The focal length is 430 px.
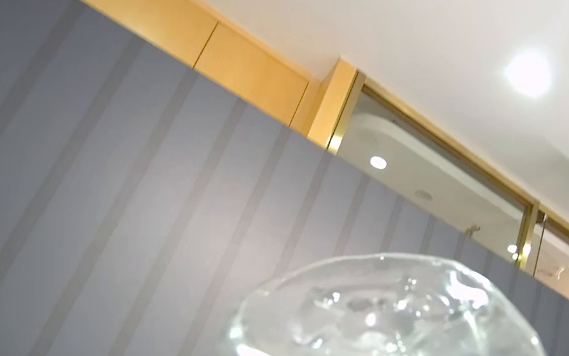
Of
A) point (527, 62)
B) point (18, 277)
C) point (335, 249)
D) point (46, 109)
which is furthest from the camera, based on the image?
point (527, 62)

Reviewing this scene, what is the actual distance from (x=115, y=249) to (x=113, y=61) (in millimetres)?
176

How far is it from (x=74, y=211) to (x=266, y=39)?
1.946 metres

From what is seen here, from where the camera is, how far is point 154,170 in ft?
1.599

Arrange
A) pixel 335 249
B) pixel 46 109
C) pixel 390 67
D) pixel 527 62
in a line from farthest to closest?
pixel 390 67 > pixel 527 62 > pixel 335 249 > pixel 46 109

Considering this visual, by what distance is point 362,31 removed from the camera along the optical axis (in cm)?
193.3

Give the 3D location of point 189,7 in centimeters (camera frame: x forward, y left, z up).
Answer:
(226.8, 39.5, 72.0)

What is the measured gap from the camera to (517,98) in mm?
1766

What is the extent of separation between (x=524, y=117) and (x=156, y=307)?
189.3 centimetres

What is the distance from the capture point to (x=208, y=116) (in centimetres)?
51.3

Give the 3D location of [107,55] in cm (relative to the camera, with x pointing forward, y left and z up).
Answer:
(50.2, 16.5, 10.9)

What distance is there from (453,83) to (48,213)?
1802mm

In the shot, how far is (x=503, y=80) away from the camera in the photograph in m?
1.734

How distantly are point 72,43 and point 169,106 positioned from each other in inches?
3.74

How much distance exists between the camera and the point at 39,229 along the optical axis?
1.484 feet

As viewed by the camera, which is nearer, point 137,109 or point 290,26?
point 137,109

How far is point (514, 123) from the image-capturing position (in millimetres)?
1897

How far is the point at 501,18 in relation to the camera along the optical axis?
4.970 ft

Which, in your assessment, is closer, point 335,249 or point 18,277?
point 18,277

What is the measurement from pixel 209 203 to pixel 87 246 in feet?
0.376

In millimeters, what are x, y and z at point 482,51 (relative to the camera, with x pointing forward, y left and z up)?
(1673, -812, 487)

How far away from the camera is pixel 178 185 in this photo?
1.608 feet

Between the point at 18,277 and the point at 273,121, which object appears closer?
the point at 18,277
